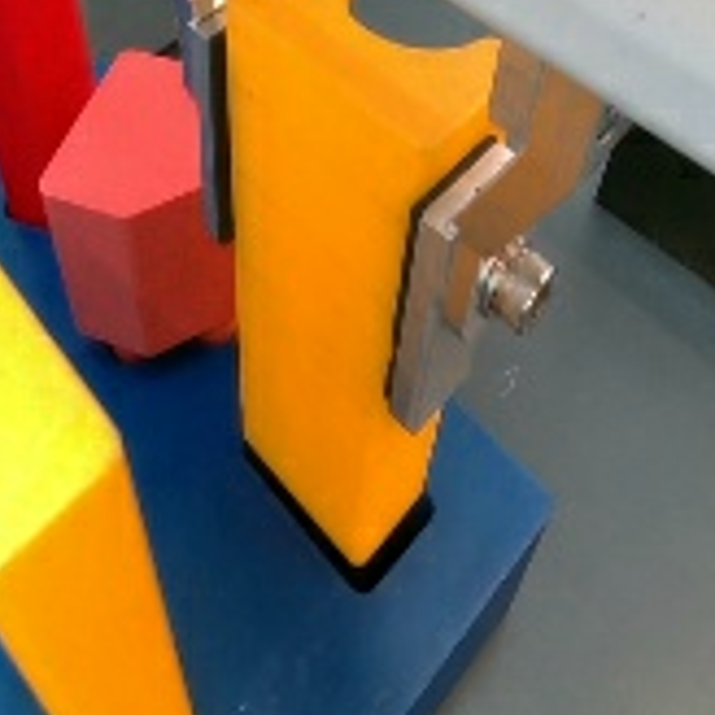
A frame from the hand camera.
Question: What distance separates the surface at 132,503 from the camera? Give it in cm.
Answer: 8.1

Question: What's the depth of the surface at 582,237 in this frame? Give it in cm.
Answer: 33.2

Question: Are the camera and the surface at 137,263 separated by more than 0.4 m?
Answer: Nope.

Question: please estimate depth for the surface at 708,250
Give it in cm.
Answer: 31.8

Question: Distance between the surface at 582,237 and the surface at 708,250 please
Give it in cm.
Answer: 5.2

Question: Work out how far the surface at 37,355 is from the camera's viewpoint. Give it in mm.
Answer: 80

